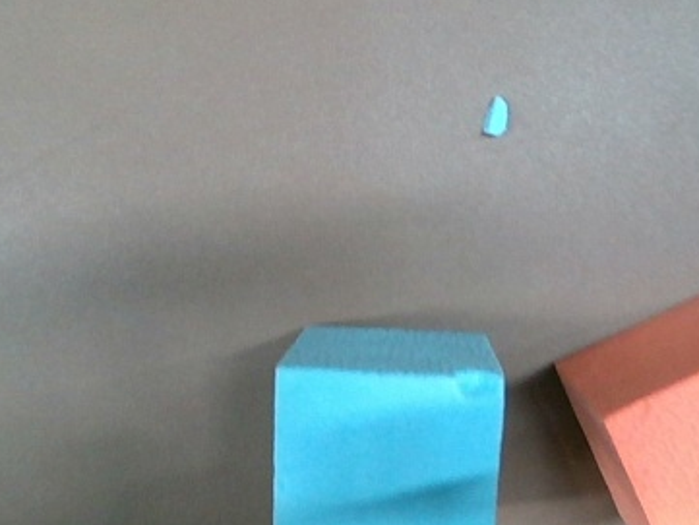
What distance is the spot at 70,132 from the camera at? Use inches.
Depth: 9.6 inches.

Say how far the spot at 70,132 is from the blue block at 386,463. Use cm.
approx 14.4 centimetres

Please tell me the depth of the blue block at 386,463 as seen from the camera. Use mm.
198 millimetres, roughly.

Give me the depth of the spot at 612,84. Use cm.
Depth: 23.0 centimetres.

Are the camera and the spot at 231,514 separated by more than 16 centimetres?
yes

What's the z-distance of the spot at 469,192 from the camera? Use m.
Maybe 0.238 metres.

